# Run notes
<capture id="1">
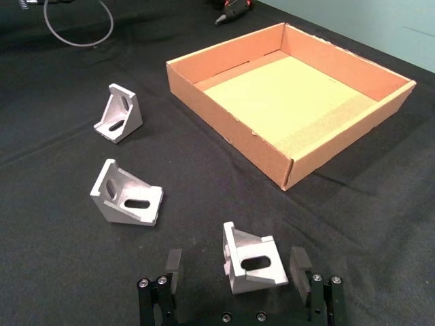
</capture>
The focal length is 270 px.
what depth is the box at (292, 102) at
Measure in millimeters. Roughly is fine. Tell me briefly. Roughly 328 millimeters.
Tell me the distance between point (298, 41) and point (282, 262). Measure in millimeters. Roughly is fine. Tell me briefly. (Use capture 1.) 321 millimeters
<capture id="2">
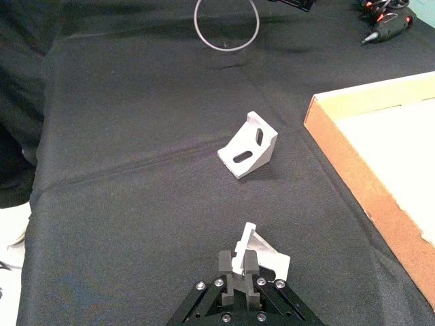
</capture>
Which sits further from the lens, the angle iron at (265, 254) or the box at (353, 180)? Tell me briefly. The box is farther.
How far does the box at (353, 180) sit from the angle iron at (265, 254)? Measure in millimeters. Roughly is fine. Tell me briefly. Around 120 millimeters.
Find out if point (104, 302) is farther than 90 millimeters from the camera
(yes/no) Yes
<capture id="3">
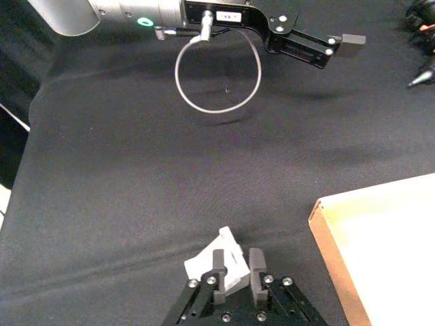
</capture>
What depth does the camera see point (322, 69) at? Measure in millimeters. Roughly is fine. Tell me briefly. Roughly 333 millimeters.
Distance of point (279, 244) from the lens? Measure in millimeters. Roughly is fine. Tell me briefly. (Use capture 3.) The depth is 215 millimeters.
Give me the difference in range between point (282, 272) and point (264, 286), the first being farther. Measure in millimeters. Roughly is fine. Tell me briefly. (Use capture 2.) About 47 millimeters further away.
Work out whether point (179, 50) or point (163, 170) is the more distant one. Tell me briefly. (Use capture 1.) It would be point (179, 50).
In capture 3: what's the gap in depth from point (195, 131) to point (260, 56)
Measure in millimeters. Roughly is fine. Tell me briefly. Point (260, 56) sits 66 millimeters further back.
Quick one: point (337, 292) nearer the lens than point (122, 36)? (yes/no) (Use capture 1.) Yes
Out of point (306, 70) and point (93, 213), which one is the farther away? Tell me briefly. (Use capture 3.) Point (306, 70) is further.
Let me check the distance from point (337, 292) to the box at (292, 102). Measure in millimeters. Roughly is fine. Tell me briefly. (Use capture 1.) Looks like 247 millimeters.
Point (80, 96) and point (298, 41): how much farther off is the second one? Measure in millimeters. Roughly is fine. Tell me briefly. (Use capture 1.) Around 52 millimeters, I think.
